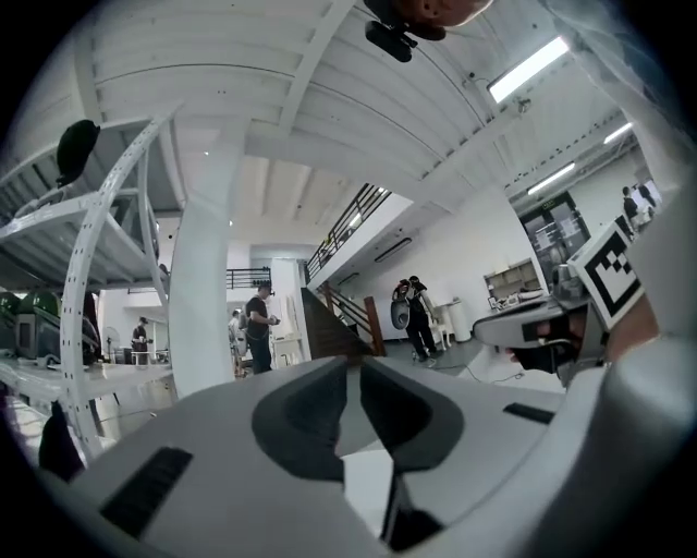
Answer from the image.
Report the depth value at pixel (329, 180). Approx. 485 cm
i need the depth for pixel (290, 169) Approx. 412 cm
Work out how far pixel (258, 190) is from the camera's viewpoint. Approx. 441 cm
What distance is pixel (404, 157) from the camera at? Approx. 175 cm
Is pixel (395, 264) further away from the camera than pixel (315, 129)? Yes
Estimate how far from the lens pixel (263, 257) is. Approx. 569 cm
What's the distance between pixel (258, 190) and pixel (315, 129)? Approx. 431 cm
